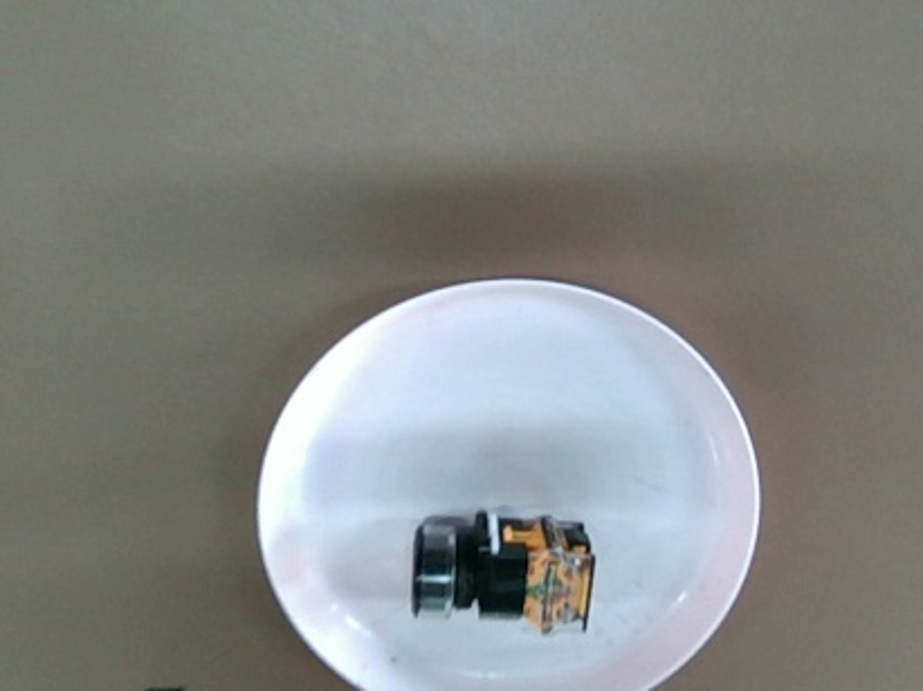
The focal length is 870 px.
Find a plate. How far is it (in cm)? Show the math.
Position in the image: (528, 398)
Opposite edges: (259, 505), (757, 505)
Apparent size = 757 - 259 = 498 px
Real size ≈ 18.5 cm
Depth = focal length × real size / apparent size = 870 × 18.5 / 498 = 32.3 cm
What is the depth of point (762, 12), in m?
0.29
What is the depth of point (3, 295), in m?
0.30
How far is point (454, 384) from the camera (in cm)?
32.1
